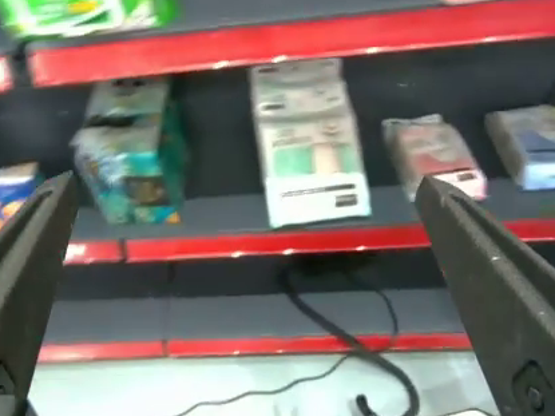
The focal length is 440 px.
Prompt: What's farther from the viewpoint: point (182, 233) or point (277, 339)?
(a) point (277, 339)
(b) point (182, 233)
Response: a

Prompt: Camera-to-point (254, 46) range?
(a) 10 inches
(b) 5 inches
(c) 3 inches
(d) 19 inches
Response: d

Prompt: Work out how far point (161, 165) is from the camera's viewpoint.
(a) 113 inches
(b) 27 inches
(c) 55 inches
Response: b

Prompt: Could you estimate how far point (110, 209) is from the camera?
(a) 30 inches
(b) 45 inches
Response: a

